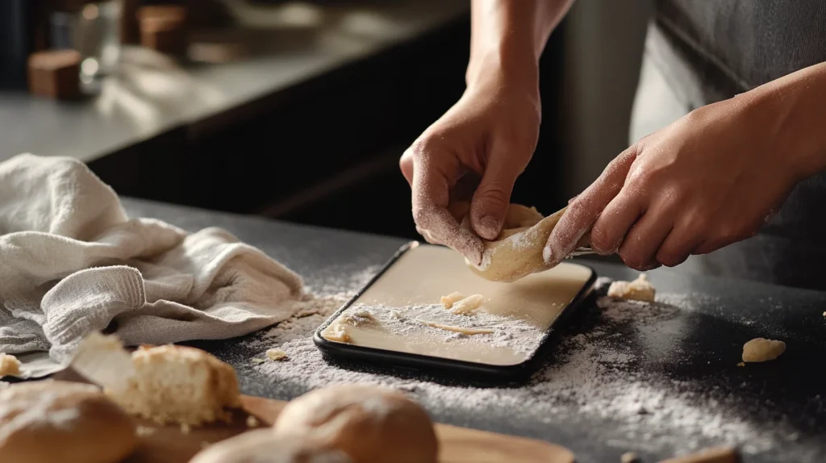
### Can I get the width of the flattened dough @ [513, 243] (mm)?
Maybe 52mm.

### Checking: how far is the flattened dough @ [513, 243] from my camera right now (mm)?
1113mm, roughly.

